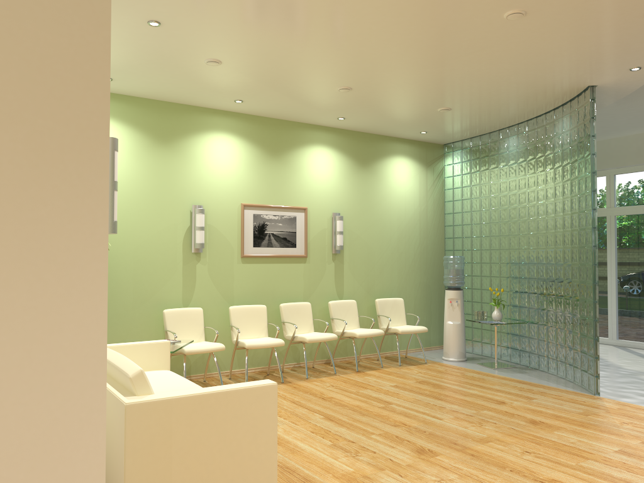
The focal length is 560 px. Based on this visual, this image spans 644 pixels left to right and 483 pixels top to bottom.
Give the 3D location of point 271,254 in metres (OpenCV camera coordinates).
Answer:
(-0.67, 0.17, 7.41)

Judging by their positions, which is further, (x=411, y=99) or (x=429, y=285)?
(x=429, y=285)

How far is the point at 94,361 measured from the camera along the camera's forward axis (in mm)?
2320

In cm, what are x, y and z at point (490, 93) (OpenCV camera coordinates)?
(193, -169, 636)

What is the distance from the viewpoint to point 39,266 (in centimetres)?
222

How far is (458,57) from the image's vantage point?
17.1ft

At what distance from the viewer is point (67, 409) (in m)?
2.26

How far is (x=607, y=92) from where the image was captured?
20.8ft

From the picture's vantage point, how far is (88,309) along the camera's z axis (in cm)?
231

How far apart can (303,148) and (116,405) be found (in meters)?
5.31

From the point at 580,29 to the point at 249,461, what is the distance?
13.7ft

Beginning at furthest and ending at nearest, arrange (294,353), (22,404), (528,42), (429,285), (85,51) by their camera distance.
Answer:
(429,285) > (294,353) > (528,42) > (85,51) > (22,404)

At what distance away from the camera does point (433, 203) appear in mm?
9058

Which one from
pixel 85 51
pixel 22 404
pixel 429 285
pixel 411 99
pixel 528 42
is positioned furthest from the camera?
pixel 429 285

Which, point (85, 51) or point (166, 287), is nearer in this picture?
point (85, 51)

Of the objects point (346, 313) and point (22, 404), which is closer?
point (22, 404)

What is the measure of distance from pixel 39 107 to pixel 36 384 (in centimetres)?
110

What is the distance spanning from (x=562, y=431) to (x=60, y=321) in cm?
419

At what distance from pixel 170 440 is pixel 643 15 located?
14.9 feet

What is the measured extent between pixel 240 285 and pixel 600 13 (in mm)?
4871

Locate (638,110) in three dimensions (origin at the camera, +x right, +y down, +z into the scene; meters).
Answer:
(4.33, -1.80, 7.65)

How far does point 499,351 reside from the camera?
26.5 feet

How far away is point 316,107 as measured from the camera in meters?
6.97
